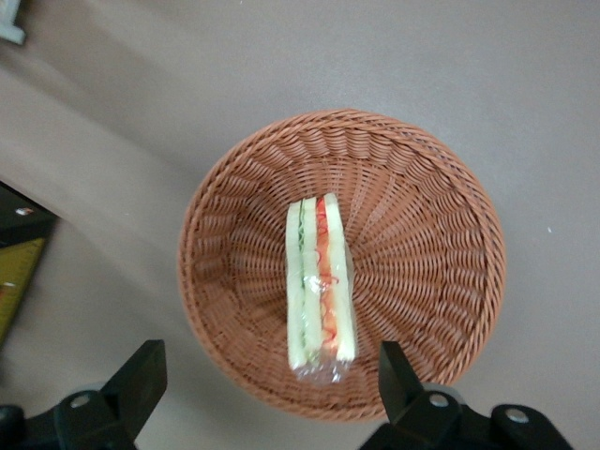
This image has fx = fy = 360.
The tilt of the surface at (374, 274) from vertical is 86°.
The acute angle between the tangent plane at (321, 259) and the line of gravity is 48°.
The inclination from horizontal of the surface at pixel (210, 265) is 62°.
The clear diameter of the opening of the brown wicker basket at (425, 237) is 274 millimeters.
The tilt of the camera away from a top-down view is 12°.
